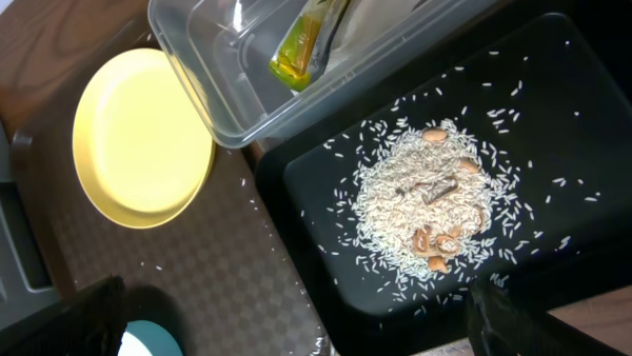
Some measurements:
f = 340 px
Prompt: If a marble started at the yellow plate at x=143, y=144 and rolled straight toward the right edge of the photo, would it cross the photo's centre line?
Response: Yes.

Prompt: If this photo were flipped left to right, which half would the yellow plate at x=143, y=144 appear in, left or right?
Response: Right.

